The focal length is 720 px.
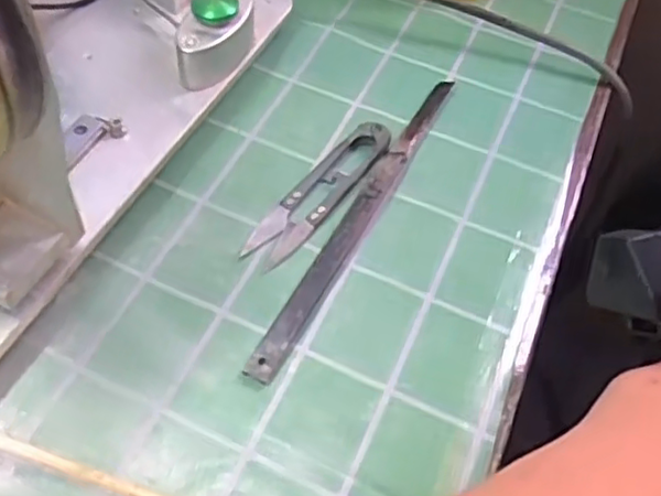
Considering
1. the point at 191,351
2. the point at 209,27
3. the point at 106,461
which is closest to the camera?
the point at 106,461

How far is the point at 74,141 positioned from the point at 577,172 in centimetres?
24.4

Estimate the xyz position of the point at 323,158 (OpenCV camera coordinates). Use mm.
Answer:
(-4, -45, 361)

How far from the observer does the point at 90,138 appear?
0.33 meters

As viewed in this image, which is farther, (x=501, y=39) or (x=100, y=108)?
(x=501, y=39)

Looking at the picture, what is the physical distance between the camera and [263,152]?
36.5 cm

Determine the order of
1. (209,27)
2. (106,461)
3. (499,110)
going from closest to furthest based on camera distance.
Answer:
1. (106,461)
2. (209,27)
3. (499,110)

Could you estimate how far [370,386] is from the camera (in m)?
0.30

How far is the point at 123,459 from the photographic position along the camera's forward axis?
270 millimetres

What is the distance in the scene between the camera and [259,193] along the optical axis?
1.140ft

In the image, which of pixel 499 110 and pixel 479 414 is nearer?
pixel 479 414

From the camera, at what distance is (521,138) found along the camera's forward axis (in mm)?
382

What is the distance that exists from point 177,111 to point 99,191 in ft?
0.19

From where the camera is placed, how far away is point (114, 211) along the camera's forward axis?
1.025 ft

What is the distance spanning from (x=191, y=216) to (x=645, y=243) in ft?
0.64

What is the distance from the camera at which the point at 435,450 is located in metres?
0.28

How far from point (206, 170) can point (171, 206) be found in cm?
2.8

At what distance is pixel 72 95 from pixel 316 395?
7.40 inches

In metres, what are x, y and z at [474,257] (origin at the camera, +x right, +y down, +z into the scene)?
(0.066, 0.004, 0.335)

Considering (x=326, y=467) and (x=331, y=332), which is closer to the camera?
(x=326, y=467)

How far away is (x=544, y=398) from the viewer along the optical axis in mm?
392

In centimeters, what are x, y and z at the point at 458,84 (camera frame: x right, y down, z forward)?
(7.1, -9.1, 40.0)

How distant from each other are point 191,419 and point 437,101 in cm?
21.1
